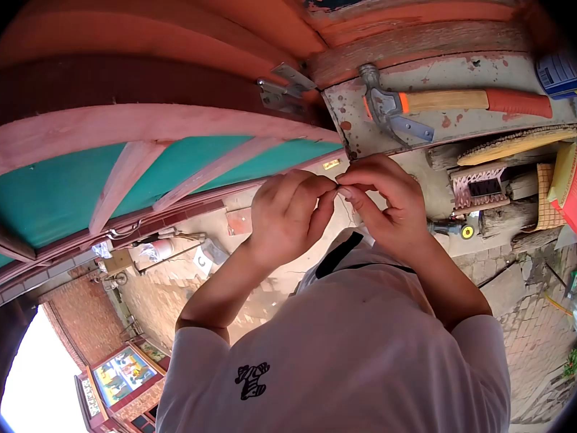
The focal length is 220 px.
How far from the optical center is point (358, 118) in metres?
0.261

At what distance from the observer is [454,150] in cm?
86.2

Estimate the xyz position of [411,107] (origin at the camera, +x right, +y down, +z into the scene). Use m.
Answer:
(0.140, -0.124, 0.201)

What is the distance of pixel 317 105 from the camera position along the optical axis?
11.86 inches

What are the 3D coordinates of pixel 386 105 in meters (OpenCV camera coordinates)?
(0.111, -0.126, 0.210)

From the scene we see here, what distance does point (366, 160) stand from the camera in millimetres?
204

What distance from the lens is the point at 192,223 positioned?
220.9 centimetres

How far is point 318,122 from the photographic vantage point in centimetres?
30.7

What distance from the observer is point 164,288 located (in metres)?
4.364

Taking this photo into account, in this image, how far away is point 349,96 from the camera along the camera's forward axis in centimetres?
25.7

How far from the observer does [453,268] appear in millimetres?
232
